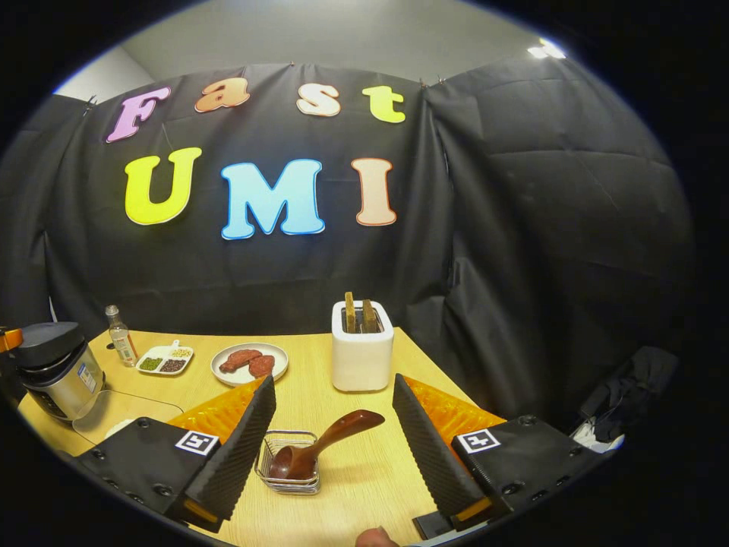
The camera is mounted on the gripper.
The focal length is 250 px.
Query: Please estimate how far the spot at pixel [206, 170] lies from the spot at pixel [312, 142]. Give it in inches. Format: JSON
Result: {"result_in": 16.7}
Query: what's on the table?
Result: toaster, plate of meat-like food, divided dish, bottle, wire basket, wooden ladle, silver and black appliance
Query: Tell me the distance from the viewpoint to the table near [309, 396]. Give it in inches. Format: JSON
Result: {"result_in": 17.2}
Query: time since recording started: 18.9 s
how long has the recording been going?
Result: it's been going for 18.9 seconds.
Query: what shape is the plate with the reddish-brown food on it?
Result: it's round.
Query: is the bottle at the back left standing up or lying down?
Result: standing upright
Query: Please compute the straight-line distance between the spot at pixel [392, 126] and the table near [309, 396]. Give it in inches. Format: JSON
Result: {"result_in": 47.8}
